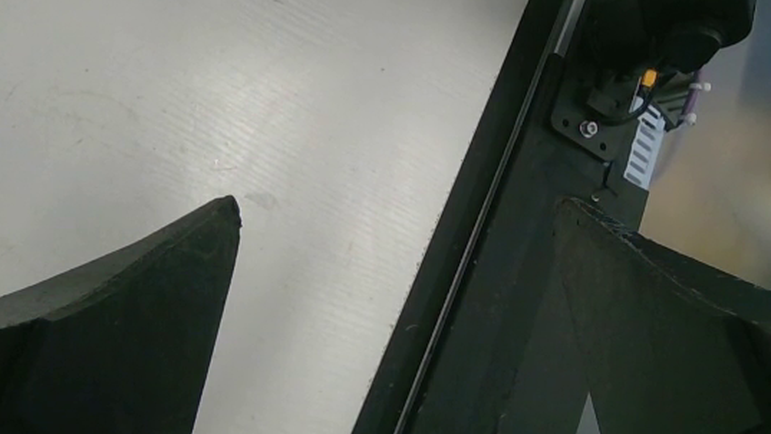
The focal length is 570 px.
how far ahead along the gripper direction is the black strip seen at (405,351)
I need it in mm. Digits only.
51

How far sideways must you move the gripper to be aligned with the black strip seen at (405,351), in mm?
5 to the right

